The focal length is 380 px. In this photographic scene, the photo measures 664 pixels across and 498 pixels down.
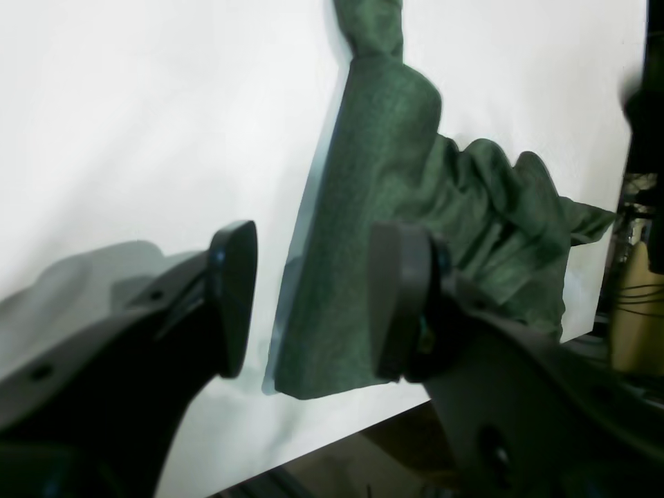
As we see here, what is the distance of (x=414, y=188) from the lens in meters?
0.213

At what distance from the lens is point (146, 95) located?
5.27 inches

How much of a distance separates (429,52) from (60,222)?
0.228 m

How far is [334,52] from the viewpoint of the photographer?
0.191m

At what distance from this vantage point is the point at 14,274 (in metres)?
0.114

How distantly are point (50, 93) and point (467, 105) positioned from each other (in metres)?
0.259

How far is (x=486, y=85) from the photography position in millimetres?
297

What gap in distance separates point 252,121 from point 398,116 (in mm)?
74

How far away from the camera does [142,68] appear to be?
132 mm

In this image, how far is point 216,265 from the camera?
3.36 inches

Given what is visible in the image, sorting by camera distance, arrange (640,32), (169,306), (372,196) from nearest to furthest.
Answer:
(169,306) < (372,196) < (640,32)

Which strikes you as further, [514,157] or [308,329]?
[514,157]

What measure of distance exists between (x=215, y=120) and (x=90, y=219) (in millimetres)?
61

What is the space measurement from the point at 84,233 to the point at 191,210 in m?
0.039

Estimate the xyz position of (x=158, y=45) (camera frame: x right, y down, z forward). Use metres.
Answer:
(-0.063, -0.073, 0.134)

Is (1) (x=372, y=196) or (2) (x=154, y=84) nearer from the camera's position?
(2) (x=154, y=84)

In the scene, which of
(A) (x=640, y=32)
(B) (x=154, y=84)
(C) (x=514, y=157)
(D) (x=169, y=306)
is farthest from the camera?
(A) (x=640, y=32)

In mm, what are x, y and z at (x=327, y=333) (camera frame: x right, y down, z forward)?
(-2, 41, 182)

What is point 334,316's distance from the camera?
0.603ft

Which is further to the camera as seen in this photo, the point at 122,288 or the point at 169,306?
the point at 122,288

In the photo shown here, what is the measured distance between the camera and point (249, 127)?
164 mm

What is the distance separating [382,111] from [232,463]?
0.619 ft

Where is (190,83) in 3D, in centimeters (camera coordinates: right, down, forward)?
(-5.5, -6.4, 14.4)
